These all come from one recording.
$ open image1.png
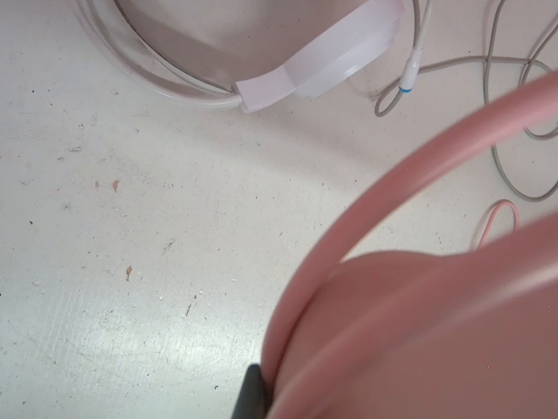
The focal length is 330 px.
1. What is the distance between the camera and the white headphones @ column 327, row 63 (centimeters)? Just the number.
20.5
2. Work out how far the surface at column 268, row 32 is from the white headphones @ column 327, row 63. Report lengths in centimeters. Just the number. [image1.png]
9.5
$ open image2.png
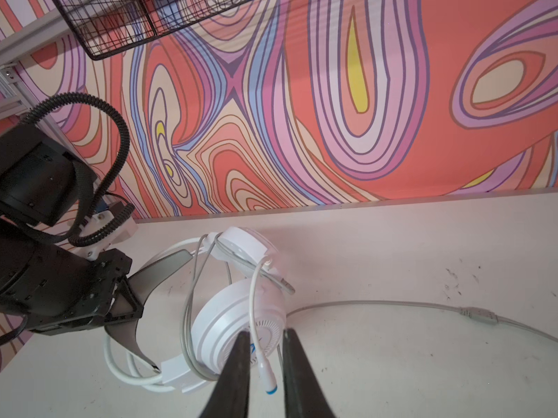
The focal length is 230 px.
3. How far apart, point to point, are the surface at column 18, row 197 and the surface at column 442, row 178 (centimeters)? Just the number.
61.7
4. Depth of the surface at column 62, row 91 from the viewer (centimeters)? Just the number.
53.6
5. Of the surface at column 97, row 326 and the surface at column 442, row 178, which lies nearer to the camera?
surface at column 97, row 326
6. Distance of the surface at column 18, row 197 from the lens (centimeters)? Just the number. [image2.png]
17.5
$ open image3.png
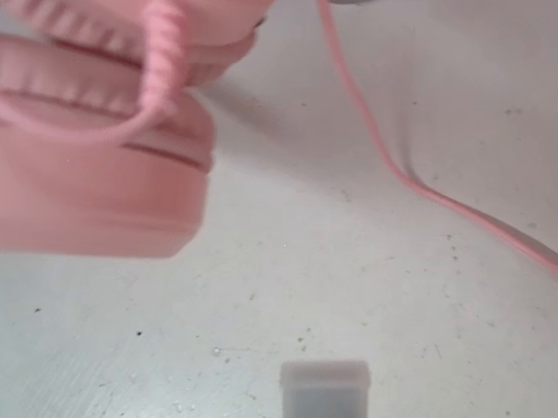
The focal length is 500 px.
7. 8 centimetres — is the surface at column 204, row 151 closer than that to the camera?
No
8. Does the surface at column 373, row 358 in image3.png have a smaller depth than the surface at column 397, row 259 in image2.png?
Yes
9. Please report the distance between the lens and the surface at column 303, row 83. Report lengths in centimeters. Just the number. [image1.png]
22.0
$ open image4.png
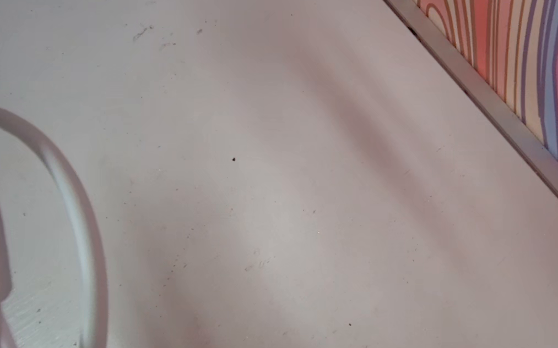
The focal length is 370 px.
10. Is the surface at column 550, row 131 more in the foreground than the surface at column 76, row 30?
Yes
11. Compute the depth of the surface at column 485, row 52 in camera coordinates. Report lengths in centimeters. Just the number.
32.1
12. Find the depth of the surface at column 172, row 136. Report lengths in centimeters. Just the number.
33.0
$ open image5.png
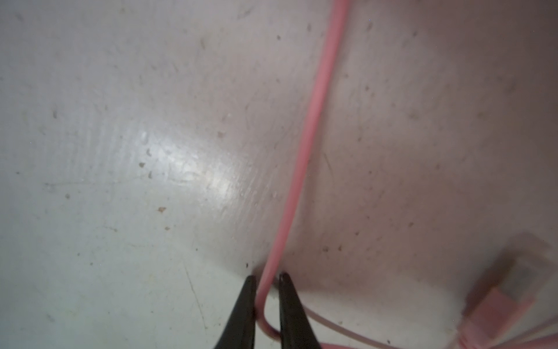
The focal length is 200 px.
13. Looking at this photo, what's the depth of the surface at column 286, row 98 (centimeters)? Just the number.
6.7
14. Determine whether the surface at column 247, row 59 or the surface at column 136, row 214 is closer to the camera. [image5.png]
surface at column 247, row 59
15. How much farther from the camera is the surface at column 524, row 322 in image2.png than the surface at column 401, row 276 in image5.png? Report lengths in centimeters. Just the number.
21.3
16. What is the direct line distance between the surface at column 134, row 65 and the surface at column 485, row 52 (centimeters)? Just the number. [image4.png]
31.7
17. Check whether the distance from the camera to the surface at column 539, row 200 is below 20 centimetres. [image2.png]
No
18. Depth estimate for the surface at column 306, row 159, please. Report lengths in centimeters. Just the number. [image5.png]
7.4
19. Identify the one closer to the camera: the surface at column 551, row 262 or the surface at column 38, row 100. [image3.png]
surface at column 38, row 100
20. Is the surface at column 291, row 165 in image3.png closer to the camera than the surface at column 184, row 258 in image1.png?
No
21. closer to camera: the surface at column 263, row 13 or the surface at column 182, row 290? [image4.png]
surface at column 182, row 290
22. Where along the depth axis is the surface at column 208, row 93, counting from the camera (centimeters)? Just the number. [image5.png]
6.9
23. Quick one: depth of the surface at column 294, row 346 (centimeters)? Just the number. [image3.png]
28.6
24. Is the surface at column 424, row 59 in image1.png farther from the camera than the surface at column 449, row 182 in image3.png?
Yes
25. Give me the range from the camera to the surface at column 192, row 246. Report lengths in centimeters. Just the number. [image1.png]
27.4
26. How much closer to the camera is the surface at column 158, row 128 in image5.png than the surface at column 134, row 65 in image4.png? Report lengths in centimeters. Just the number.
28.6
